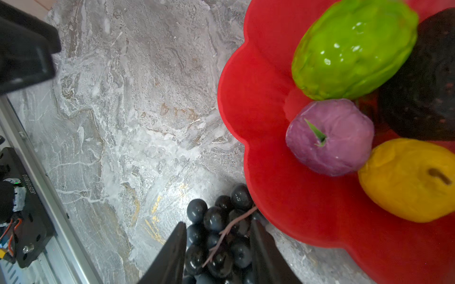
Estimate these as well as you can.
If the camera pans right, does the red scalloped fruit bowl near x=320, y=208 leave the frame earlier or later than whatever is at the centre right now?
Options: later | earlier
later

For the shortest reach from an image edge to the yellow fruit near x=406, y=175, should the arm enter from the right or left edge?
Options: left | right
right

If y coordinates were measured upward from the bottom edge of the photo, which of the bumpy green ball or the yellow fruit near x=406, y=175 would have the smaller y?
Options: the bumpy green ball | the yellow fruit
the yellow fruit

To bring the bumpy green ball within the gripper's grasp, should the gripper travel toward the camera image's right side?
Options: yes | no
yes

